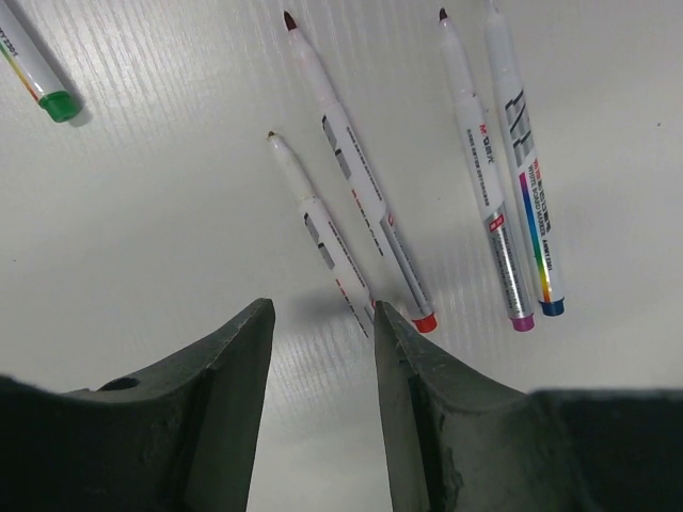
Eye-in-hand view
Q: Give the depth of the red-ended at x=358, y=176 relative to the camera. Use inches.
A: 6.4 inches
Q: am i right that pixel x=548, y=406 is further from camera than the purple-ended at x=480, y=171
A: No
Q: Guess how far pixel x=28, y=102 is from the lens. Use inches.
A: 6.1 inches
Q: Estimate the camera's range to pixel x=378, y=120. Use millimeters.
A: 161 millimeters
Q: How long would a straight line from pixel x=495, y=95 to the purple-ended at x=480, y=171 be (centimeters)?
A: 2.9 centimeters
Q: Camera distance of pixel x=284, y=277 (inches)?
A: 6.9 inches
